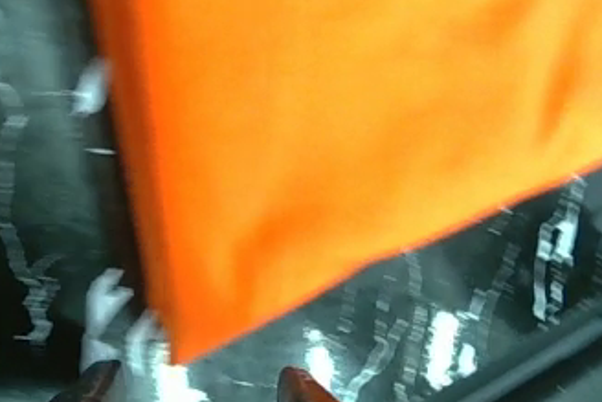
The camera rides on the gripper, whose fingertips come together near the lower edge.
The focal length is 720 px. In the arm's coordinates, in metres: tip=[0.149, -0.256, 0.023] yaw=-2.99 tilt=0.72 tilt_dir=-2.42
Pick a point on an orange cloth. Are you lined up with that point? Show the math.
Orange cloth: pixel (367, 46)
Going straight down, the gripper lands at: (159, 355)
Offset right in the picture ≈ 0.038 m
Offset up in the picture ≈ 0.065 m
Picture right, in the arm's axes = (cos(yaw), sin(yaw)) = (cos(-2.99), sin(-2.99)) = (-0.989, -0.151)
Picture up, in the arm's axes = (-sin(yaw), cos(yaw)) = (0.151, -0.989)
Move = offset right * picture right + offset up * picture up = 0.038 * (-0.989, -0.151) + 0.065 * (0.151, -0.989) = (-0.028, -0.070) m
Target = tip + move = (0.149, -0.256) + (-0.028, -0.070) = (0.121, -0.326) m
Distance to move = sqrt((-0.028)^2 + (-0.070)^2) = 0.075 m
Lined up (within 0.02 m)? 0.075 >= 0.02, so no
